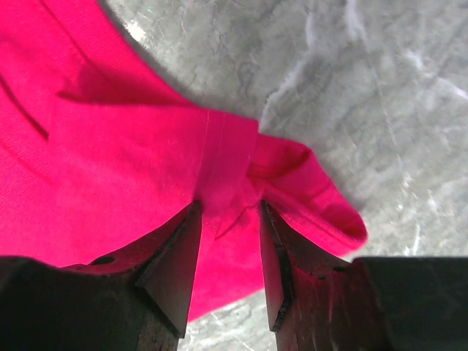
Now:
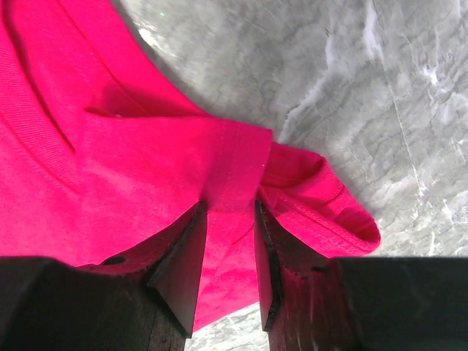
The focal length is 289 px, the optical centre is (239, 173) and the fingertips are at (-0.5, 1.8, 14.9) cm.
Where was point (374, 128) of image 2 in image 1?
[357, 114]
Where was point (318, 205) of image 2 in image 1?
[304, 199]
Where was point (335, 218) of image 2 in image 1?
[321, 212]
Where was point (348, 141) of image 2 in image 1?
[331, 128]
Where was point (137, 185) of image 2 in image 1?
[115, 176]
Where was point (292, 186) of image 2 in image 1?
[277, 177]
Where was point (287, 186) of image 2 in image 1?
[271, 178]
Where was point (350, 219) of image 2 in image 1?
[337, 215]
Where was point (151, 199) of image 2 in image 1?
[131, 191]
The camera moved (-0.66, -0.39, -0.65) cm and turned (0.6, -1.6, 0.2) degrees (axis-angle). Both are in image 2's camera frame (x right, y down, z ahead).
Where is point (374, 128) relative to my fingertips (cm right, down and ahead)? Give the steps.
In image 1: (357, 114)
Lens distortion: small
Without the rotation = (357, 114) rotated by (-0.6, 1.6, -0.2) degrees = (366, 116)
Shift in y = 116 - 128 = -12 px
Pixels from centre = 116 - 173 = -57 px
Depth = (focal length * move down - pixels from centre * move ahead) / shift = (289 * (-0.39) - (-57) * (-0.65)) / (-12) = (-112.71 - 37.05) / (-12) = -149.76 / (-12) = 12.5 cm
Right of the camera = (x - centre x) * depth / focal length = (374 - 239) * 12.5 / 289 = 5.8 cm
Down from the camera = (y - centre y) * depth / focal length = (128 - 173) * 12.5 / 289 = -1.9 cm
From the fingertips = (right, down, depth) - fingertips = (5.8, -1.9, 12.5) - (-0.5, 1.8, 14.9) = (6.3, -3.7, -2.4) cm
Between the fingers? no
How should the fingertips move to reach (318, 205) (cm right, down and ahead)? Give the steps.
In image 1: (304, 199)
Lens distortion: small
Without the rotation = (304, 199) rotated by (-0.6, 1.6, -0.2) degrees = (313, 202)
Shift in x = 313 - 318 = -5 px, too small to triangulate
Estimated depth ~ 15.0 cm
Right of the camera = (x - centre x) * depth / focal length = (318 - 239) * 15.0 / 289 = 4.1 cm
Down from the camera = (y - centre y) * depth / focal length = (205 - 173) * 15.0 / 289 = 1.7 cm
From the fingertips = (right, down, depth) - fingertips = (4.1, 1.7, 15.0) - (-0.5, 1.8, 14.9) = (4.6, -0.1, 0.1) cm
Between the fingers? maybe
